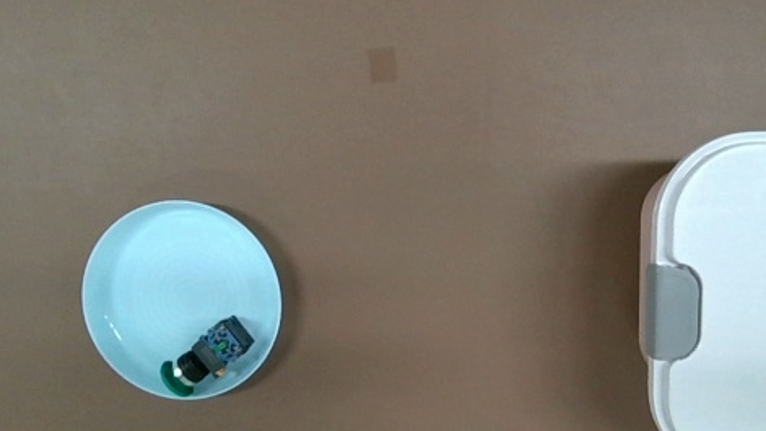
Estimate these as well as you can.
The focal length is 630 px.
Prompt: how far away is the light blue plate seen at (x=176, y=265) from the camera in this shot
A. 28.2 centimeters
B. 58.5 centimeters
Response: B.

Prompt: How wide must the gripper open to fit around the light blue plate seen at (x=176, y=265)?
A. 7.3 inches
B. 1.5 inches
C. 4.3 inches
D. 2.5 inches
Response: A.

